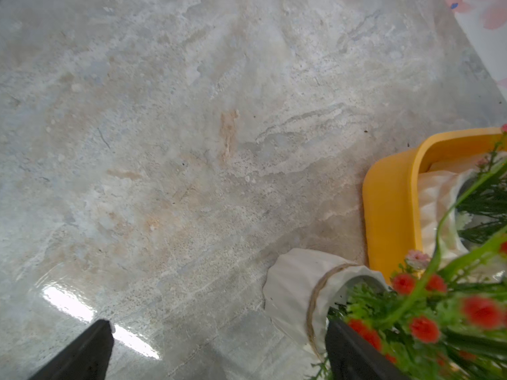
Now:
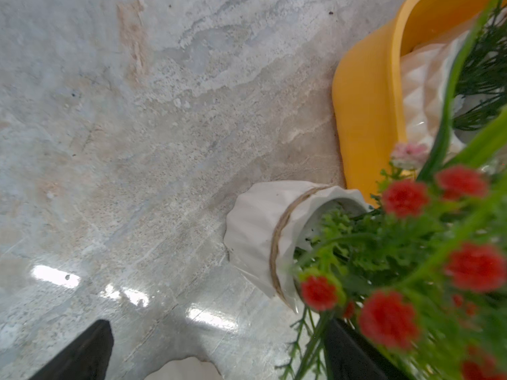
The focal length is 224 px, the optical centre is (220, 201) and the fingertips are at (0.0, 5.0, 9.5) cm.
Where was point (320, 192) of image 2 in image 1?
[351, 268]
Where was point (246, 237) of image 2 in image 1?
[287, 290]
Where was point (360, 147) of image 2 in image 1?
[383, 237]
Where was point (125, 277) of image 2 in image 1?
[185, 301]
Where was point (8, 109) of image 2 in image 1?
[143, 167]
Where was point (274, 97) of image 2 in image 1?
[316, 185]
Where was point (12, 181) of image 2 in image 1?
[132, 214]
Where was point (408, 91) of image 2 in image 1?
[424, 202]
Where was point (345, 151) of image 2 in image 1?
[370, 237]
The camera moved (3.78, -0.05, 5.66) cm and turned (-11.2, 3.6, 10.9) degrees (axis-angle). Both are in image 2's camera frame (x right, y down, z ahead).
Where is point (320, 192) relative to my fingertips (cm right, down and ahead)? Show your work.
Same point in image 1: (351, 268)
Lens distortion: small
Corrected for the turn = (351, 268) rotated by (11.2, -3.6, -10.9) degrees = (335, 198)
Disparity in x = 335 - 320 = 15 px
Pixels from centre = 335 - 220 = 115 px
Depth = (focal length * move right - pixels from centre * move ahead) / disparity = (224 * 3.78 - 115 * 5.66) / 15 = (846.72 - 650.9) / 15 = 195.82 / 15 = 13.1 cm
Right of the camera = (x - centre x) * depth / focal length = (320 - 220) * 13.1 / 224 = 5.8 cm
Down from the camera = (y - centre y) * depth / focal length = (192 - 201) * 13.1 / 224 = -0.5 cm
From the fingertips = (right, down, depth) - fingertips = (5.8, -0.5, 13.1) - (0.0, 5.0, 9.5) = (5.8, -5.5, 3.6) cm
Between the fingers? no
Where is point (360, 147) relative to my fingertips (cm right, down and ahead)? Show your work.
Same point in image 1: (383, 237)
Lens distortion: small, but non-square pixels can throw off triangulation
Estimated depth ≈ 20.2 cm
Right of the camera ≈ 12.7 cm
Down from the camera ≈ -4.5 cm
From the fingertips = (right, down, depth) - fingertips = (12.7, -4.5, 20.2) - (0.0, 5.0, 9.5) = (12.7, -9.5, 10.7) cm
Between the fingers? no
